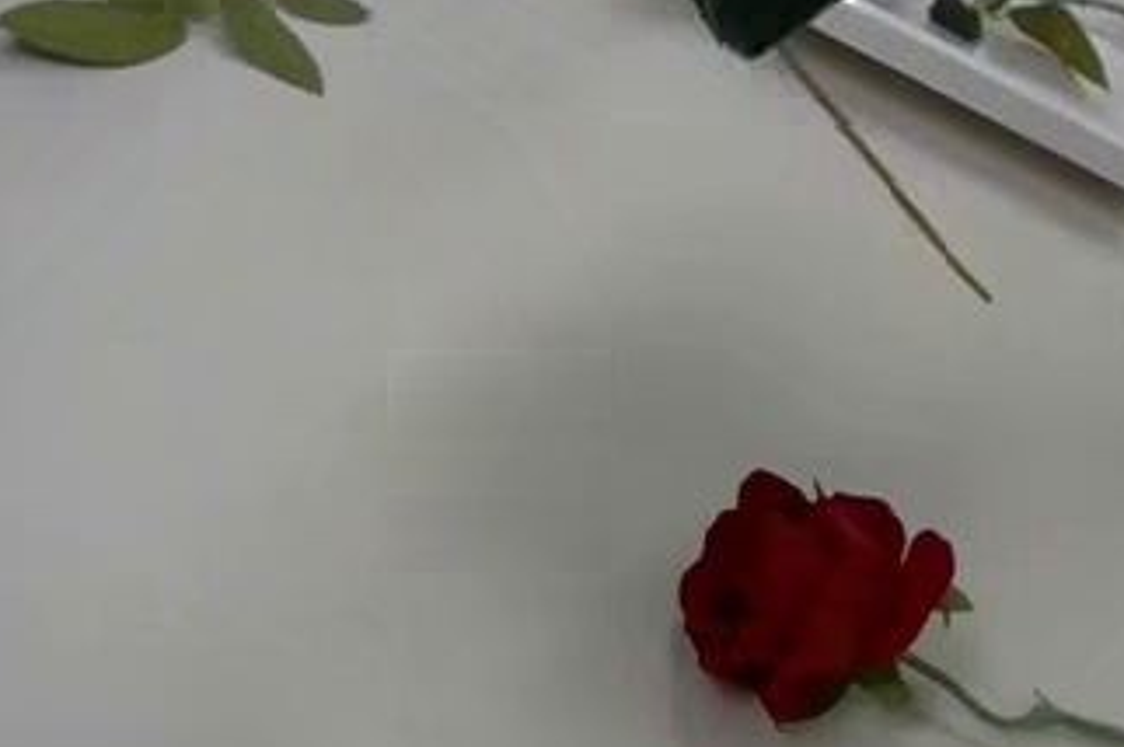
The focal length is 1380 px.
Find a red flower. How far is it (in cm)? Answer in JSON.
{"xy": [787, 598], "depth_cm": 43.7}
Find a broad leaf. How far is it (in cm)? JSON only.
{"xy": [95, 33], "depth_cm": 55.3}
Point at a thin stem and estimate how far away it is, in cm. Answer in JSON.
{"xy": [1041, 706], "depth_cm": 51.5}
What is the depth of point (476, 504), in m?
0.481
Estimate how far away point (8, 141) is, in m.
0.505
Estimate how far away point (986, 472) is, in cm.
58.5
